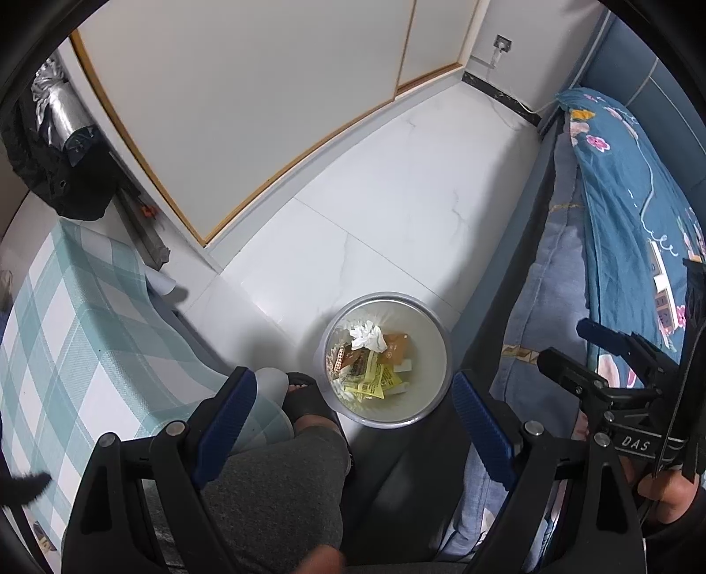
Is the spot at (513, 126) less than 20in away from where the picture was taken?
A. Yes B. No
B. No
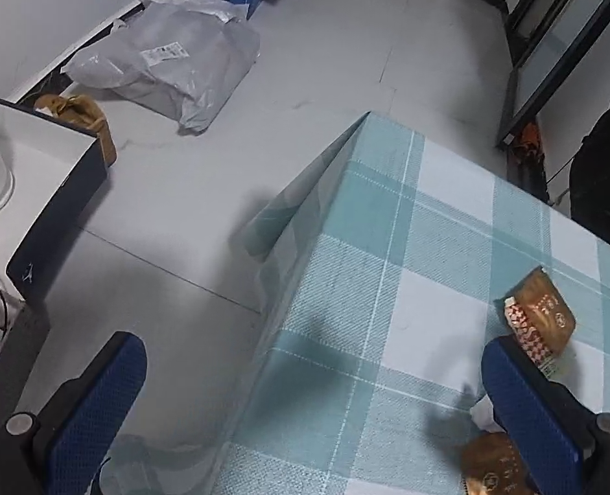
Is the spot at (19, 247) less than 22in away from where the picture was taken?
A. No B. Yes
B. Yes
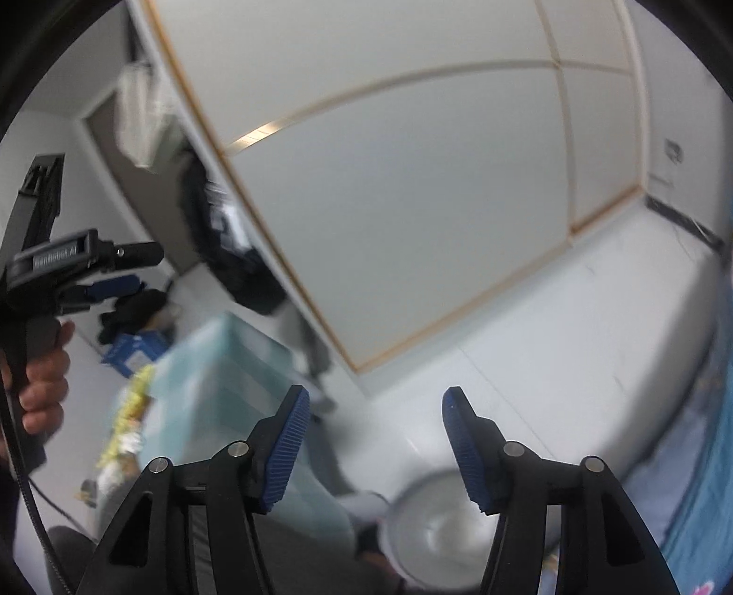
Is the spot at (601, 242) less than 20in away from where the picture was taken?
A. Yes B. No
B. No
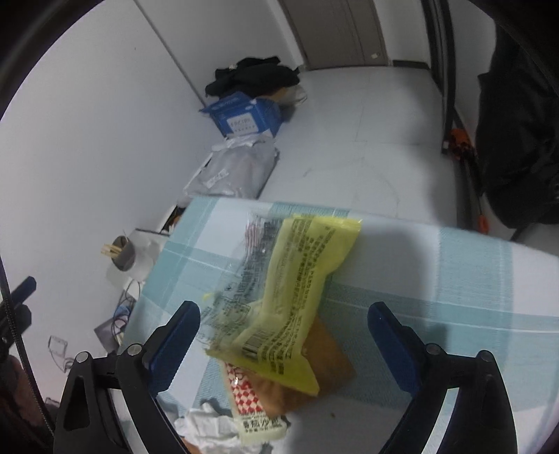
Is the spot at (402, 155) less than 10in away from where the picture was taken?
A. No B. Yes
A. No
